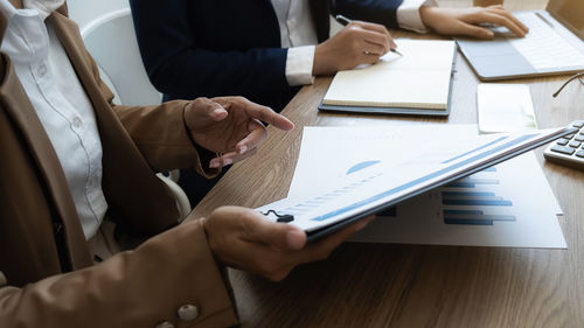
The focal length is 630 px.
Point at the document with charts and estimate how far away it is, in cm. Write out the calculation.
Location: (387, 169)
Edges: (258, 209), (564, 130)
Size in pixels = sqrt((564 - 258)^2 + (209 - 130)^2) = 316 px
Real size: about 28.5 cm
Depth = focal length * real size / size in pixels = 630 * 28.5 / 316 = 56.8 cm
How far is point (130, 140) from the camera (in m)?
0.764
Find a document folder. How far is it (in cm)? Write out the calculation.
Location: (402, 181)
Edges: (269, 218), (575, 130)
Size in pixels = sqrt((575 - 269)^2 + (218 - 130)^2) = 318 px
Real size: about 27.0 cm
Depth = focal length * real size / size in pixels = 630 * 27.0 / 318 = 53.5 cm
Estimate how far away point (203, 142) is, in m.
0.768
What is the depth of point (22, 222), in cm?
62.0
